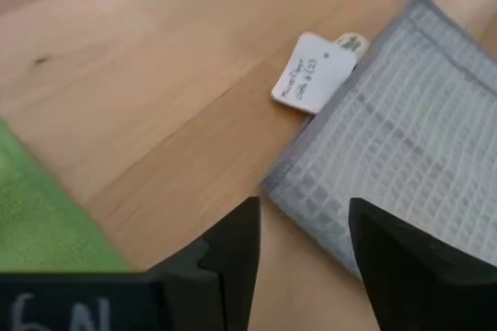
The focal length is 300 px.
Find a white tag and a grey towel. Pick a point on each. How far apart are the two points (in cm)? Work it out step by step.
White tag: pixel (321, 63), depth ≈ 17.6 cm
Grey towel: pixel (433, 139), depth ≈ 18.5 cm
Offset in the image plane ≈ 8.4 cm
Depth offset = 18.5 - 17.6 = 0.9 cm
Total distance = √(offset in the image plane² + depth offset²) = √(8.4² + 0.9²) = 8.4 cm
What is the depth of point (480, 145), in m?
0.20
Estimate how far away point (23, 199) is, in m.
0.11
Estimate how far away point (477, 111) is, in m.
0.21
